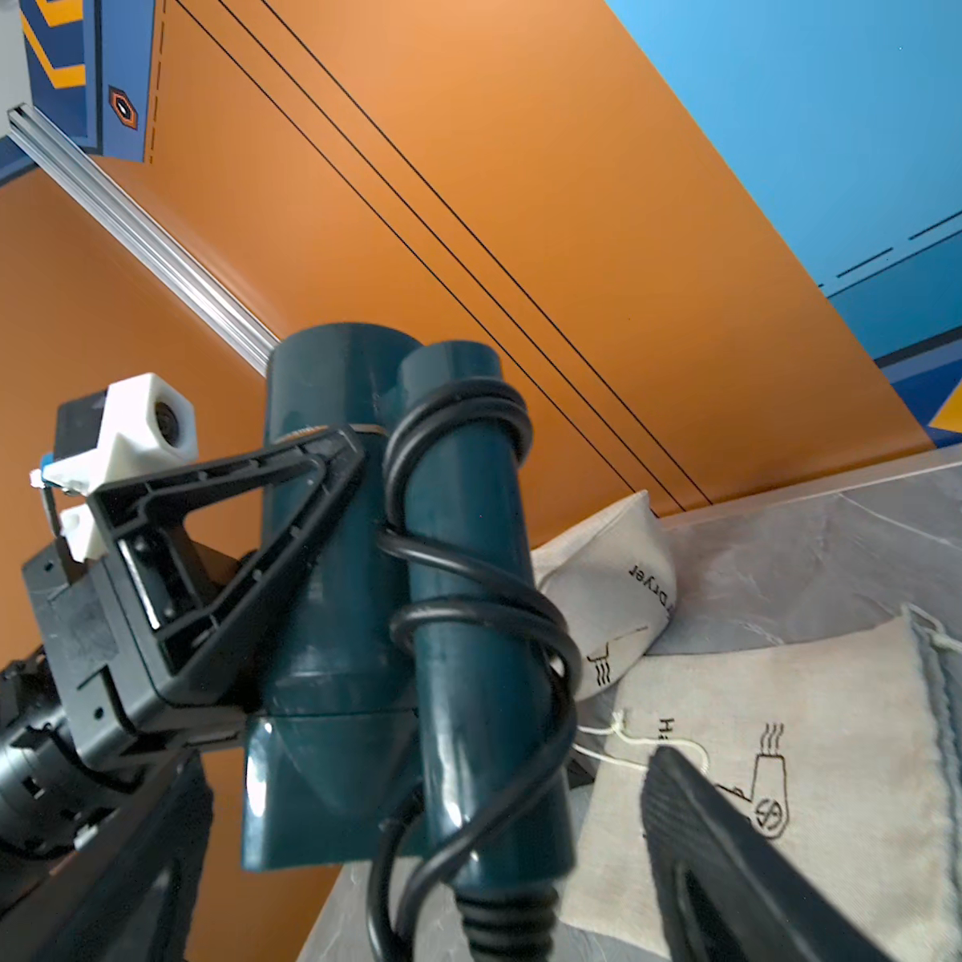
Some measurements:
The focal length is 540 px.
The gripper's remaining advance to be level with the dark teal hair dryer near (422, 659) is 3.0 cm.
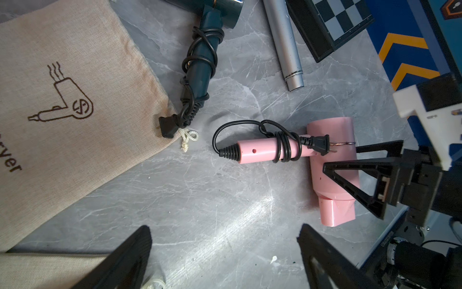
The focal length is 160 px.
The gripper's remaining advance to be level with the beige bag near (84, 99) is 14.0 cm.
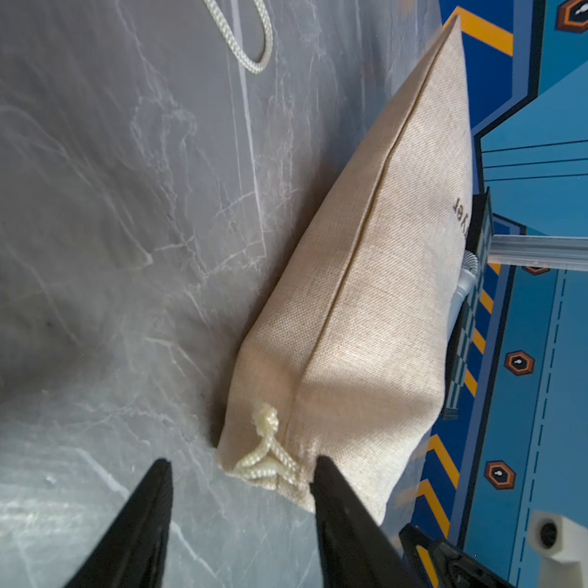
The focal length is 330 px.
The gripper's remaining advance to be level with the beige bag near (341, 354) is 6.3 cm.
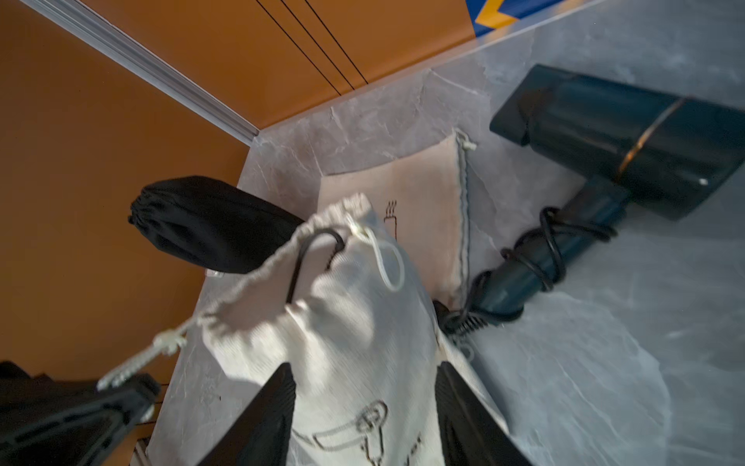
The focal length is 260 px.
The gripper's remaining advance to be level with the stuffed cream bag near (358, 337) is 4.7 cm.
